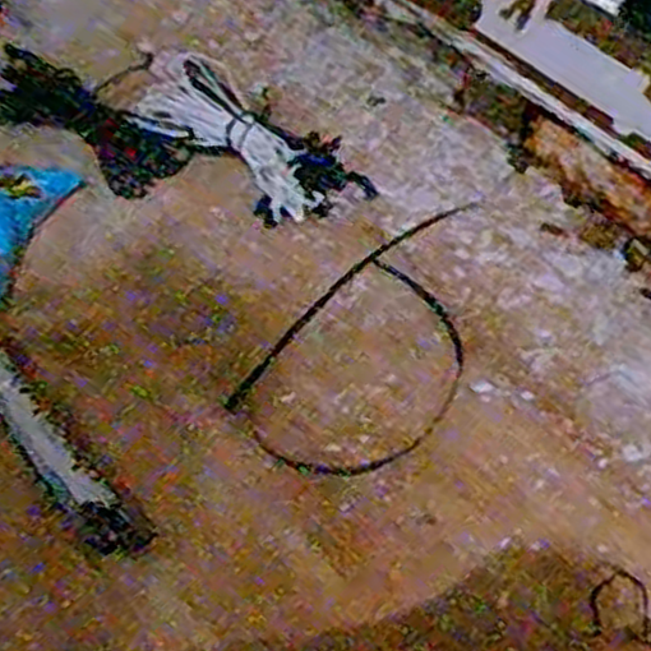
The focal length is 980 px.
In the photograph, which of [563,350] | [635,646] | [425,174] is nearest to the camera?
[635,646]

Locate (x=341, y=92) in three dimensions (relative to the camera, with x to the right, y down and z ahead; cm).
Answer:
(1.2, -16.8, 70.8)

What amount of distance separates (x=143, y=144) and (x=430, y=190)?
186mm

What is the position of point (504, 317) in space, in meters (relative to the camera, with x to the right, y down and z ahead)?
(0.106, -0.005, 0.572)

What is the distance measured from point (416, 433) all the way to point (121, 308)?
0.176 m

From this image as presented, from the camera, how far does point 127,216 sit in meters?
0.583

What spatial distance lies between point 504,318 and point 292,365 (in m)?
0.132

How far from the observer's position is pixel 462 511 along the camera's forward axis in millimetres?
476

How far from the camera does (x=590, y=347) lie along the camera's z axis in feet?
1.841

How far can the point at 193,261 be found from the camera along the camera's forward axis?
1.873 ft

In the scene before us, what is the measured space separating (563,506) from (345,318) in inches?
6.39

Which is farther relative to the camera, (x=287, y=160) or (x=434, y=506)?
(x=287, y=160)

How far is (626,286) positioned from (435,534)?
0.726 feet

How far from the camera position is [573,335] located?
1.859ft

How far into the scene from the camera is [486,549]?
46.3 centimetres

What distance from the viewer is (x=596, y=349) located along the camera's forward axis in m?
0.561

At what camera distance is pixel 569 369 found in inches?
21.62

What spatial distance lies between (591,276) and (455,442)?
0.160m

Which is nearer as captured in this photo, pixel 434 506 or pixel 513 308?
pixel 434 506

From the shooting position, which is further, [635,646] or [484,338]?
[484,338]

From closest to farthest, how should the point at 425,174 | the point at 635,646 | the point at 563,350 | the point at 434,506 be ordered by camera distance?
the point at 635,646 → the point at 434,506 → the point at 563,350 → the point at 425,174

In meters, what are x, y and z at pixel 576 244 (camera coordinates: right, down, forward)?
(0.158, -0.051, 0.613)

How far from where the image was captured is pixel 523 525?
47.3cm
